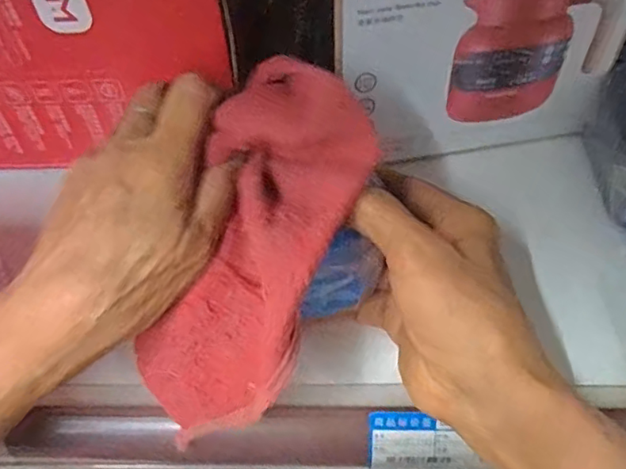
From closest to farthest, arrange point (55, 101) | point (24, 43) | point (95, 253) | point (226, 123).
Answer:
point (95, 253) < point (226, 123) < point (24, 43) < point (55, 101)

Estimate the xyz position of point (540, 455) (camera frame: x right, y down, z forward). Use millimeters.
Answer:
(84, 82, 215)

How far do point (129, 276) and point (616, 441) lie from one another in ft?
0.644

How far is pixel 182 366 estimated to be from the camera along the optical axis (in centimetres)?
26.2

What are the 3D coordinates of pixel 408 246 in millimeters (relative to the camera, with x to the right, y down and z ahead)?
(38, 5, 234)

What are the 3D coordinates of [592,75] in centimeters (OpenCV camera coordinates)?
(17.0, -9.7, 35.3)

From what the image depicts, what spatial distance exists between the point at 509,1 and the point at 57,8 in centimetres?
23.4

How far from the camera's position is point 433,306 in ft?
0.743

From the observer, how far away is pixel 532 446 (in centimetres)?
21.6

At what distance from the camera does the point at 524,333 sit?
0.221 metres

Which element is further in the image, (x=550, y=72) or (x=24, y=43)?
(x=550, y=72)

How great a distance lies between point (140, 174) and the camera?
0.794ft

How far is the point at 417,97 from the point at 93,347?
0.228 metres

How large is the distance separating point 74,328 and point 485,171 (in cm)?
25.8

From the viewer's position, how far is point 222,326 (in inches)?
10.24

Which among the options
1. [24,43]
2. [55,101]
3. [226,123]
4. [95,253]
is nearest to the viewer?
[95,253]

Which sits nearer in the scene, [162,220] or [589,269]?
[162,220]

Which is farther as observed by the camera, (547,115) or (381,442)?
(547,115)

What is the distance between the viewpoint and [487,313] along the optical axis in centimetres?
21.7

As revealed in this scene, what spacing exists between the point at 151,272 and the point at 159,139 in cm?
5.8

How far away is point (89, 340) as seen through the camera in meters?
0.231

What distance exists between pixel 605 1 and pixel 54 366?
0.328 m

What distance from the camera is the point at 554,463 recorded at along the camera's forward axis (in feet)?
0.699
